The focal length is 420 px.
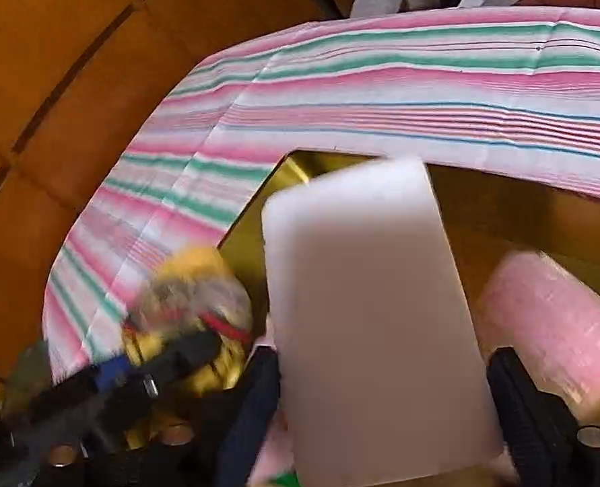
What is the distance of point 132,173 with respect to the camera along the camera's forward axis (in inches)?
21.87

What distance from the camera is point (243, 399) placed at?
0.302ft

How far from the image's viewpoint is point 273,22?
2.963 feet

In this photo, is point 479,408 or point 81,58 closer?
point 479,408

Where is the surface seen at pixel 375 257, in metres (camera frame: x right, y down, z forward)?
(0.020, 0.004, 0.109)

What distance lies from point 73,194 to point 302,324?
2.411 feet

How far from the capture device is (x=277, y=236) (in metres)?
0.125

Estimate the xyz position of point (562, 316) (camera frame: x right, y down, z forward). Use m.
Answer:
(0.095, 0.027, 0.128)

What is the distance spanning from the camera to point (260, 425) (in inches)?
3.71

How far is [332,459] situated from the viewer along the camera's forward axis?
9.8 cm

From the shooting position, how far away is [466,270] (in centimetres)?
19.5

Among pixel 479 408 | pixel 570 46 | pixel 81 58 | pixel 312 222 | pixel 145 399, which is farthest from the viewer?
pixel 81 58

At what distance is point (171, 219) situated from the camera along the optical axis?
40.6 centimetres

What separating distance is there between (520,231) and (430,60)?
0.624ft

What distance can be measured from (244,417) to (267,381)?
0.017 metres

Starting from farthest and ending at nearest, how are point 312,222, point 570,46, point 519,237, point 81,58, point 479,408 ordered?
point 81,58
point 570,46
point 519,237
point 312,222
point 479,408

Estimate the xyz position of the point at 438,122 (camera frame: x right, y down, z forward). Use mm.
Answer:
(91, -83, 261)

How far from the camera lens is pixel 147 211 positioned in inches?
17.97

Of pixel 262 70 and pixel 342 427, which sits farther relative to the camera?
pixel 262 70

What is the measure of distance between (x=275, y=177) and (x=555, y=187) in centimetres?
16.2

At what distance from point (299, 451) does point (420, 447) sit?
33 millimetres

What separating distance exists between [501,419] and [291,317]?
62 mm

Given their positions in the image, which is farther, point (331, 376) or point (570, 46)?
point (570, 46)
